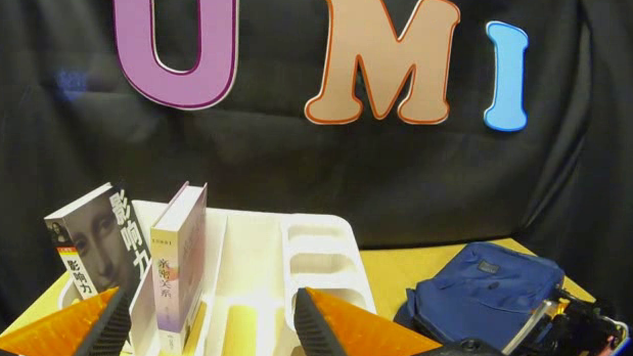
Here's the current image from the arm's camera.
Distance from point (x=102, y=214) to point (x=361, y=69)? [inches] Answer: 19.0 inches
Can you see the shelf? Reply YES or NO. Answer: YES
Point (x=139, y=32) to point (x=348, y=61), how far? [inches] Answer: 14.4 inches
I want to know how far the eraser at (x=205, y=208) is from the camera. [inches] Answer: not in the image
